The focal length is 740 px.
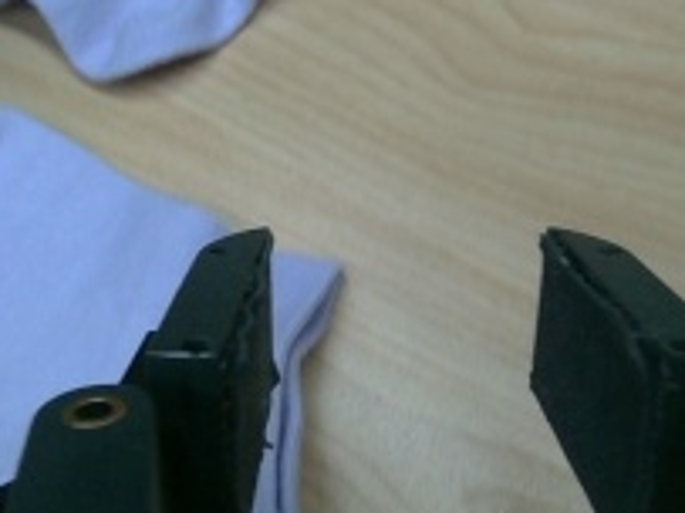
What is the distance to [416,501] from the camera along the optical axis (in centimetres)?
14.2

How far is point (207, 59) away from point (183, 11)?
1.6 cm

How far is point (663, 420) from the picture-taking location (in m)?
0.072

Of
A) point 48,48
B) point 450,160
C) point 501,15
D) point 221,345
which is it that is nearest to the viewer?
point 221,345

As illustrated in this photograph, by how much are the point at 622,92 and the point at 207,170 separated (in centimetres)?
10.8

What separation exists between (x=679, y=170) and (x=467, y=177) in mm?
49

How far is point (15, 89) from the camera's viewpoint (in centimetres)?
22.1

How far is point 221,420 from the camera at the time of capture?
0.248ft

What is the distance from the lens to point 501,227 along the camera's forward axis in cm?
17.0

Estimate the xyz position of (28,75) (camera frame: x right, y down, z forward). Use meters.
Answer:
(-0.096, -0.055, 0.223)

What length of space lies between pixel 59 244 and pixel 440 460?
0.110 meters

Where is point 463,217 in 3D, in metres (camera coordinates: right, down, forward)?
(0.029, -0.009, 0.173)

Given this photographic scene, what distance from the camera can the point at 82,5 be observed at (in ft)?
0.730

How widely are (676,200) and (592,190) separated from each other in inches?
0.73

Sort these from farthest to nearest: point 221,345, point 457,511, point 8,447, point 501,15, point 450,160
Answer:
point 501,15 > point 450,160 > point 8,447 > point 457,511 > point 221,345

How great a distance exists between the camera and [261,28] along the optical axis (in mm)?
217

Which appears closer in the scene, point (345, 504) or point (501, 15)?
point (345, 504)

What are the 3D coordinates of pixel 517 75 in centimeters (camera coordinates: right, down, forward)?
(4.7, -4.8, 19.3)

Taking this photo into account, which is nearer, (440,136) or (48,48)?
(440,136)

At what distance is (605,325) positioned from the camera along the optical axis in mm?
81

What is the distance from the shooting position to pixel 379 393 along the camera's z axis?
0.506 feet

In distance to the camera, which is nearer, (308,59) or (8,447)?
(8,447)

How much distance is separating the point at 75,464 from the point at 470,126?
0.474 ft
